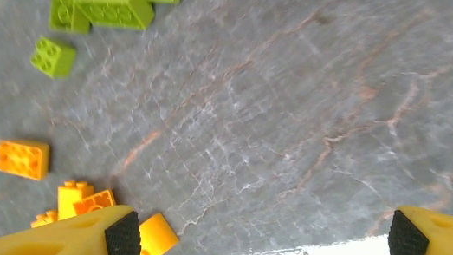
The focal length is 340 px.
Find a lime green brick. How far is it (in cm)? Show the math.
Position in the image: (109, 5)
Edges: (74, 1), (152, 10)
Span in the image = √((152 − 74)² + (10 − 1)²) = 79 px
Actual span ≈ 7.1 cm
Distance from the camera = focal length × actual span ÷ span in the image = 340 × 7.1 ÷ 79 = 30.6 cm
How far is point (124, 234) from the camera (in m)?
0.085
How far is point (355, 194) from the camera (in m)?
0.249
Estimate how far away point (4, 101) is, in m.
0.385
